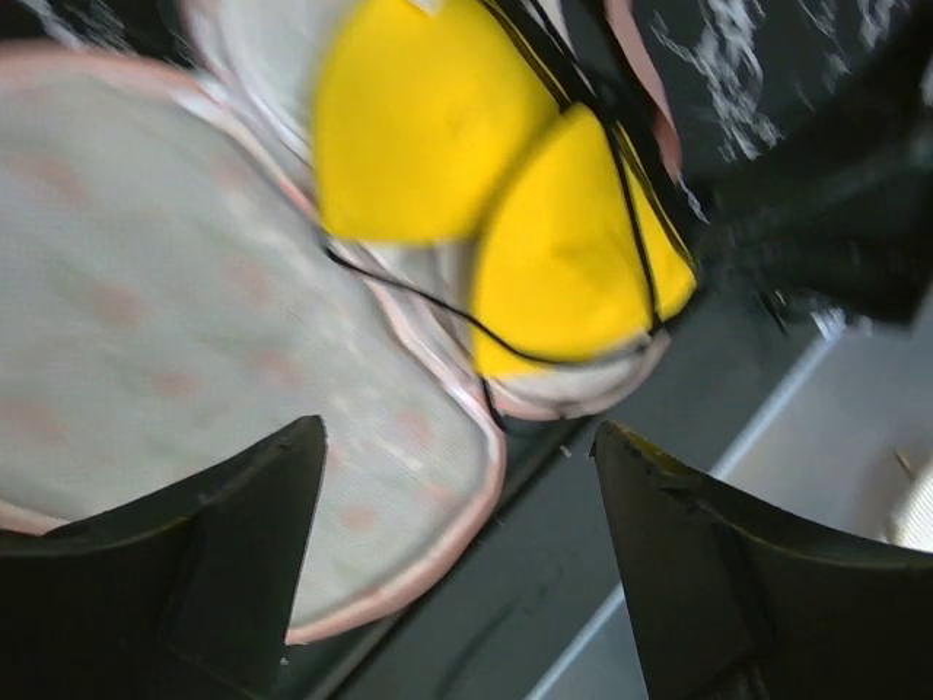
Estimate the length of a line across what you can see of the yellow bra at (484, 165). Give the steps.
Actual size ≈ 22.5 cm
Edges: (325, 67), (690, 294)
Size in the image = √((690 − 325)² + (294 − 67)²) = 430 px
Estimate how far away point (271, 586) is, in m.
0.107
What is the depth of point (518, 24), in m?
0.274
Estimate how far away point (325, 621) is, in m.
0.308
